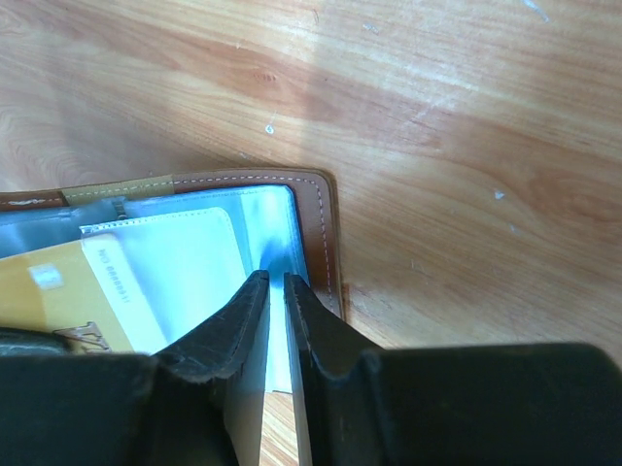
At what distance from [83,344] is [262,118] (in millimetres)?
110

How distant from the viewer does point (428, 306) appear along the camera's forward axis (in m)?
0.13

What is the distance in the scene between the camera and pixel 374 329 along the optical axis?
145 millimetres

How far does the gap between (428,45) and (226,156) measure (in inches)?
3.09

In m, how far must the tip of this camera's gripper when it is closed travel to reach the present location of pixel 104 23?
0.12

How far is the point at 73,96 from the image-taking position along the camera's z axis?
188mm

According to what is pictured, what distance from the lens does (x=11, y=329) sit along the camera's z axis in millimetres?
143

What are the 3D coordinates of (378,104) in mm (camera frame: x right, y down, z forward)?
(17, -33, 107)

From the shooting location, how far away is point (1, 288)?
0.13 metres

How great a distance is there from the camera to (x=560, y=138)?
8.9 cm

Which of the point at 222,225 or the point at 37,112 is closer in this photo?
the point at 222,225

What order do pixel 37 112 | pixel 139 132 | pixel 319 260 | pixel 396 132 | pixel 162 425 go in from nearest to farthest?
pixel 162 425, pixel 396 132, pixel 319 260, pixel 139 132, pixel 37 112

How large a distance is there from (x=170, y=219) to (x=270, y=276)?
0.130 ft

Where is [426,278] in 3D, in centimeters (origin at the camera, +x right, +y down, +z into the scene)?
(3.3, 1.3, 12.3)

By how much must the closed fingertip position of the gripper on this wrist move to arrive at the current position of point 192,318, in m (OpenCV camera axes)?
(-0.030, 0.016, 0.010)

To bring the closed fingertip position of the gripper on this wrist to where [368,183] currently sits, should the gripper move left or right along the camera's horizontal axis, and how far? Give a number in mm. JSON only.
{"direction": "right", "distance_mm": 32}

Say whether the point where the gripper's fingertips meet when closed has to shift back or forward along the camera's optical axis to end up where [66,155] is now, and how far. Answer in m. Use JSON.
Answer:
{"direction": "forward", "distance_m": 0.070}

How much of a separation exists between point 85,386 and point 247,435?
2.06 inches

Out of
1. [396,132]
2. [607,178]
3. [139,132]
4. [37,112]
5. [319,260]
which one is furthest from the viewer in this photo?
[37,112]

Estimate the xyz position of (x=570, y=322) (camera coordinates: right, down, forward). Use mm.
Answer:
(63, 22, 105)

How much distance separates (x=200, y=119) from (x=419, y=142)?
80mm

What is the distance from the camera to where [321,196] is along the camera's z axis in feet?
0.42

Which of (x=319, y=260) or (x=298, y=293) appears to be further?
(x=319, y=260)

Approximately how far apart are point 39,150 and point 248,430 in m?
0.23

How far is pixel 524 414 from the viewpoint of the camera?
0.03 m

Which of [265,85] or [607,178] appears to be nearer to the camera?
[607,178]

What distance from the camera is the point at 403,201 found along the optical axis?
0.12 metres
